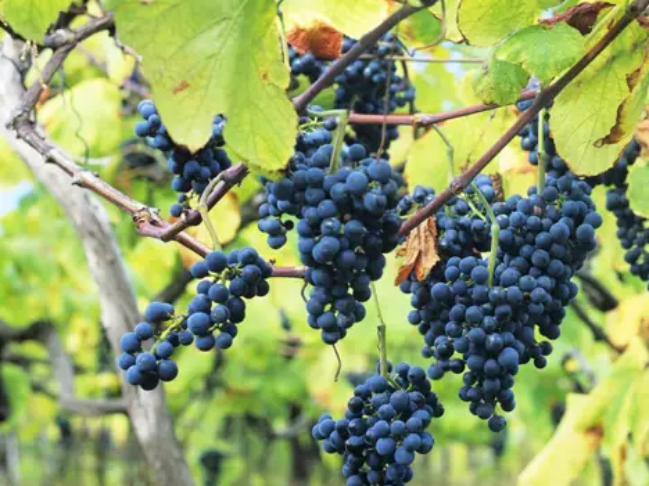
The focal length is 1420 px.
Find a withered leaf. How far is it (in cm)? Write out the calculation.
Pixel: (419, 252)
Edges: (398, 284), (433, 218)
Apparent size = sqrt((433 - 398)^2 + (284 - 218)^2) = 75 px
Real size: about 4.8 cm
Depth = focal length * real size / apparent size = 1420 * 4.8 / 75 = 90.9 cm
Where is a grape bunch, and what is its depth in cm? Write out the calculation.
Pixel: (508, 295)
Edges: (461, 398), (577, 179)
Apparent size = sqrt((577 - 461)^2 + (398 - 179)^2) = 248 px
Real size: about 15.7 cm
Depth = focal length * real size / apparent size = 1420 * 15.7 / 248 = 89.9 cm
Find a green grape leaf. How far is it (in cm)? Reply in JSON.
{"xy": [214, 54], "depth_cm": 81.9}
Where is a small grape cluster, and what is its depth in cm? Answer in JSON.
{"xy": [379, 457], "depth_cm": 90.2}
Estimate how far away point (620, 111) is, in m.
0.92
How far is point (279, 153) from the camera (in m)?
0.83
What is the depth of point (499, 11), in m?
0.96
